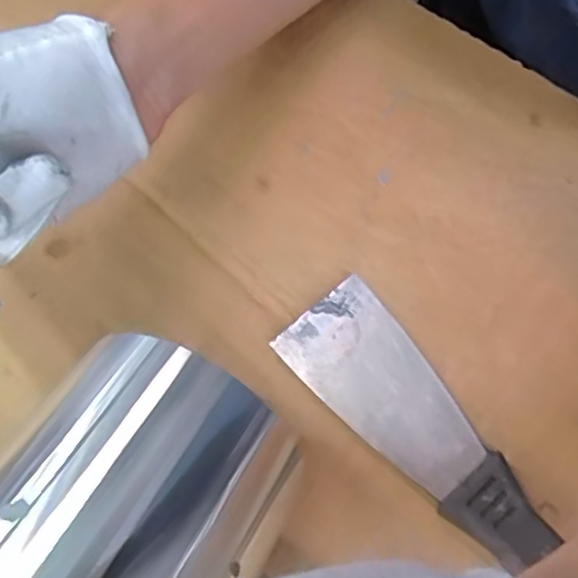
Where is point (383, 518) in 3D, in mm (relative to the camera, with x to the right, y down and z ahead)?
(36, 86, 249)

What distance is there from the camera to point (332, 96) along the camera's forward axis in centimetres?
33.5

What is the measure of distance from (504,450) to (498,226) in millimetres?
102

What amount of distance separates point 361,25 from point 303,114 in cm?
8.2

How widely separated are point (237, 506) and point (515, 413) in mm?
133

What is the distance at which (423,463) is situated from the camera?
252 mm

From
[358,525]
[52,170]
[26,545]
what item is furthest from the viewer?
[358,525]

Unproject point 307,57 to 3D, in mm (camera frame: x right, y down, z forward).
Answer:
(11, -137, 349)

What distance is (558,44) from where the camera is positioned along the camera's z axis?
29.7 cm

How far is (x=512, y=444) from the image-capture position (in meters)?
0.260

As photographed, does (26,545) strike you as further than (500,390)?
No

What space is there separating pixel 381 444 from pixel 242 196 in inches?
5.34

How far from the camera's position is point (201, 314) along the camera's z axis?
0.286 m

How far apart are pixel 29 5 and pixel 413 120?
26.6 cm

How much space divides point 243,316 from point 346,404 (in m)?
0.061

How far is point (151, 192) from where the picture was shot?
1.039 ft

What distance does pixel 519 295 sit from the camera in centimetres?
28.5

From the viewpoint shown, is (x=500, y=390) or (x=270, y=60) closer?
(x=500, y=390)

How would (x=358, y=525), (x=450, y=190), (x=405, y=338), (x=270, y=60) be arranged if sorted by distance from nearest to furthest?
(x=358, y=525)
(x=405, y=338)
(x=450, y=190)
(x=270, y=60)

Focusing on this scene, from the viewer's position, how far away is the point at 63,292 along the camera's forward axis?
0.296 m

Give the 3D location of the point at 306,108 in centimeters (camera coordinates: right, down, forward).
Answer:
(1.0, -10.0, 33.1)

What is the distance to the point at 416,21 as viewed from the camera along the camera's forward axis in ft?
1.189

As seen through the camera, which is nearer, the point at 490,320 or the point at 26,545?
the point at 26,545
